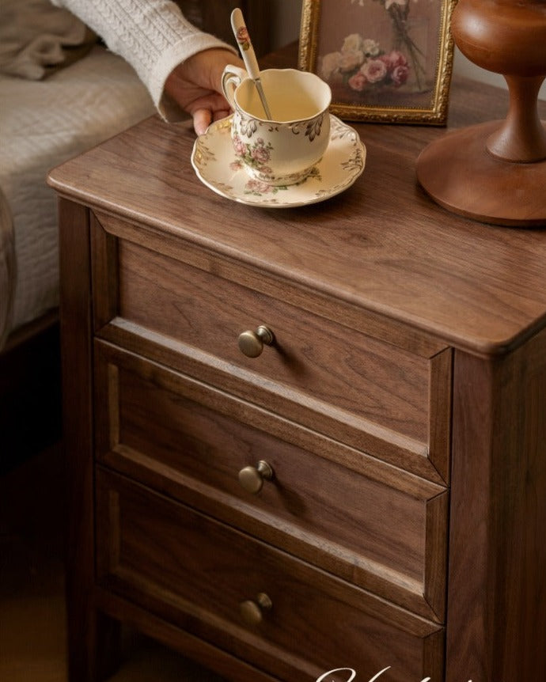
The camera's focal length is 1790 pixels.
Distance from the top drawer located at x=286, y=369 to the spoon handle in cup located at x=248, y=54, in feet?
Answer: 1ft
distance from camera to the middle drawer located at x=297, y=493, in feet?
Answer: 5ft
